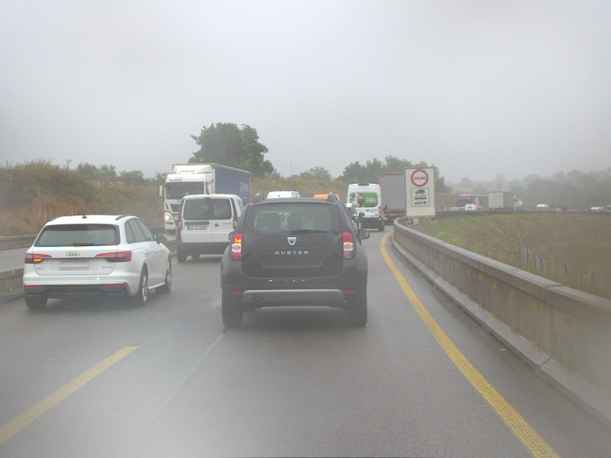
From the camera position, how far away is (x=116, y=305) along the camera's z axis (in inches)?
740

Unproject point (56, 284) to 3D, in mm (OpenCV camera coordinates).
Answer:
(-3581, 799, 18872)

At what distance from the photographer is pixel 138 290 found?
19.0 metres

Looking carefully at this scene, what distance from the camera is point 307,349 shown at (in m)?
15.4

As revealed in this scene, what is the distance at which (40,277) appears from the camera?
18908 mm

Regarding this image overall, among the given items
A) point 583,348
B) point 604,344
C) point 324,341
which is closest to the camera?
point 583,348

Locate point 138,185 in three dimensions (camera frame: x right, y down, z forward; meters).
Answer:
(-2.42, -0.63, 18.97)

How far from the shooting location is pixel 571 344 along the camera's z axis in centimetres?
1058

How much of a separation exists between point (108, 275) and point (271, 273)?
4263mm

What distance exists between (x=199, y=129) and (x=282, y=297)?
7.15 ft

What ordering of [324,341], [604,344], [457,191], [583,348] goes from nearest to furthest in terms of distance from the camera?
1. [583,348]
2. [604,344]
3. [324,341]
4. [457,191]

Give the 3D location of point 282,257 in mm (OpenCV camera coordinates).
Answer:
(-277, 334, 15418)

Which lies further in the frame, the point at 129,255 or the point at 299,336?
the point at 129,255

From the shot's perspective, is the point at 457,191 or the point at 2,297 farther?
the point at 457,191

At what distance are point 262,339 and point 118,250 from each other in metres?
4.34

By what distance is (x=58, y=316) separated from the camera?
1862cm

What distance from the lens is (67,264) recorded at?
18.9 m

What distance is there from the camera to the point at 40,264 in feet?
62.2

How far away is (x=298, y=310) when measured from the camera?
15393mm

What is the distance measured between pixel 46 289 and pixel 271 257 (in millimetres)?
4875

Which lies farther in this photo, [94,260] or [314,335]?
[94,260]

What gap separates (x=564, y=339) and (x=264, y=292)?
5518 millimetres

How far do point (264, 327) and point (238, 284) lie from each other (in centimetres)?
59
